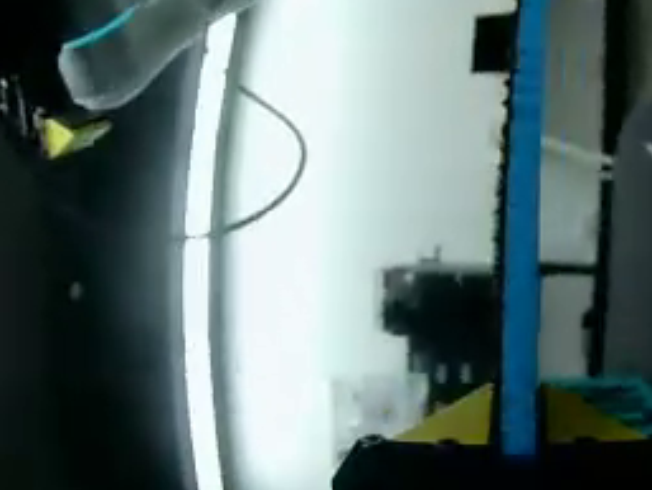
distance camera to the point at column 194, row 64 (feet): 10
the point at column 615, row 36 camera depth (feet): 9
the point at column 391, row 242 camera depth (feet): 10
